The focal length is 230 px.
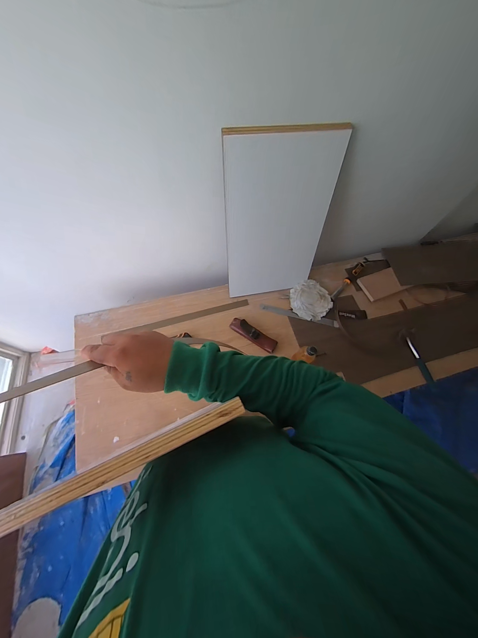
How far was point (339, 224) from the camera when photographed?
3.582ft

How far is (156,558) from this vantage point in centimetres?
19.9

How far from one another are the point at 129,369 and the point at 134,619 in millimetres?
206

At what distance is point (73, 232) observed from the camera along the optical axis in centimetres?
101.0

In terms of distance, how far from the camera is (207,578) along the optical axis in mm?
169

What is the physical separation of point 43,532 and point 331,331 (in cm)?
168.5

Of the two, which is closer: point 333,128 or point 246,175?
point 333,128

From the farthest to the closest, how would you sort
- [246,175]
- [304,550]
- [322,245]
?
[322,245] → [246,175] → [304,550]

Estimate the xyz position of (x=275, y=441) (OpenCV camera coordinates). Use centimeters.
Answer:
(4.7, 15.5, 28.7)

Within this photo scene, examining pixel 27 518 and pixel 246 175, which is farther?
pixel 246 175

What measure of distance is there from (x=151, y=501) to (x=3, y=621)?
145.9cm

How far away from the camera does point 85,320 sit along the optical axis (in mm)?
871

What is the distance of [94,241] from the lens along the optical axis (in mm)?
1057

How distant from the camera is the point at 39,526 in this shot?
111.6 centimetres

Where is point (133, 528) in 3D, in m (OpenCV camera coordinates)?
(-0.115, 0.230, 0.248)

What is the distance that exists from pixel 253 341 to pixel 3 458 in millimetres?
1315

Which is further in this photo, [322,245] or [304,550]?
[322,245]

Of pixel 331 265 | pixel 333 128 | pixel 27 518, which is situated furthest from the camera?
pixel 331 265

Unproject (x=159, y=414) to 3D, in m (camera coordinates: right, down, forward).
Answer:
(-0.266, 0.317, 0.753)

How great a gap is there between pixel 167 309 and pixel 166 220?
1.360 feet

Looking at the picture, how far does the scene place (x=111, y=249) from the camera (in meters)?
1.083

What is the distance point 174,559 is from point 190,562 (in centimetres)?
1.8

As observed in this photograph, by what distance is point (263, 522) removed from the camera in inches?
7.15
